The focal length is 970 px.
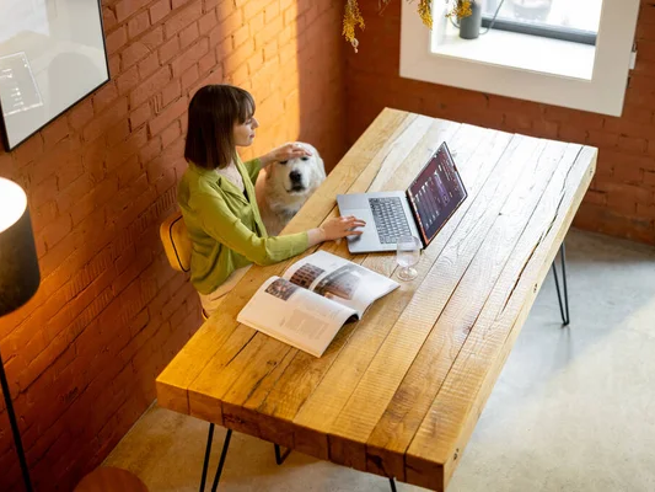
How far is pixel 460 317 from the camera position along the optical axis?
278 centimetres

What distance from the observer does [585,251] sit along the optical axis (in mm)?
4361

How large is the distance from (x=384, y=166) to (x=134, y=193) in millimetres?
897

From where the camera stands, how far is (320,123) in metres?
4.46

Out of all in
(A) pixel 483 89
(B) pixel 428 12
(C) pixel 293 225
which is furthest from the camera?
(A) pixel 483 89

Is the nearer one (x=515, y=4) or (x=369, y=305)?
(x=369, y=305)

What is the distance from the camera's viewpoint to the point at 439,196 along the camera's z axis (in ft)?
10.6

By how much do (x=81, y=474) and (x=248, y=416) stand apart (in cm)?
106

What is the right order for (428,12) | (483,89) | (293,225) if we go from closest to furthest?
(428,12), (293,225), (483,89)

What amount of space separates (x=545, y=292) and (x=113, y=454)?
1900 mm

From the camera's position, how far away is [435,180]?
325 centimetres

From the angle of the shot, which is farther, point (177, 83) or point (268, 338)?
point (177, 83)

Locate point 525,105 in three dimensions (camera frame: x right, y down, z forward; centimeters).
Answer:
(88, -62, 429)

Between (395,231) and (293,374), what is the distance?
73 cm

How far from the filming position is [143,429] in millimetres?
3484

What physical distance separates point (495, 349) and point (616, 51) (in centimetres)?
181

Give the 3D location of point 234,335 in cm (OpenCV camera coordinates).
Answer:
(-26, 25, 270)

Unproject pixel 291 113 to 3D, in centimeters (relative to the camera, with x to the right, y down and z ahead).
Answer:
(-15, -56, 413)

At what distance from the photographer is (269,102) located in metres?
3.91

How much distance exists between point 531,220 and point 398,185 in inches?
18.6

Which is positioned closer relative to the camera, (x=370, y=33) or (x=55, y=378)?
(x=55, y=378)

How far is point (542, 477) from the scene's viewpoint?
10.7ft

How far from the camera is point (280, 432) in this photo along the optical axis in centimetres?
247
